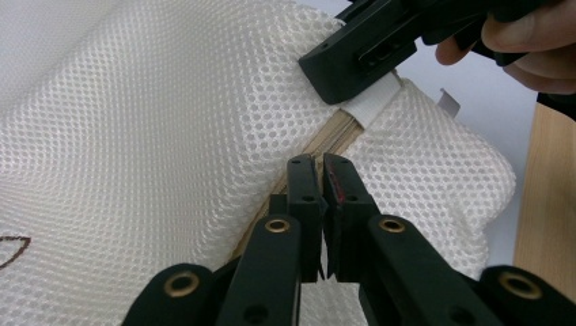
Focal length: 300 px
[request] What's the range from the camera to point (250, 121)? Answer in inches. No need to be exact.
[reply] 6
[request] What's the range from the camera to point (367, 245)? Answer in inches. No need to be exact.
[reply] 3
[request] What's the range from the camera to point (451, 83)? Answer in inches. No need to be exact.
[reply] 12
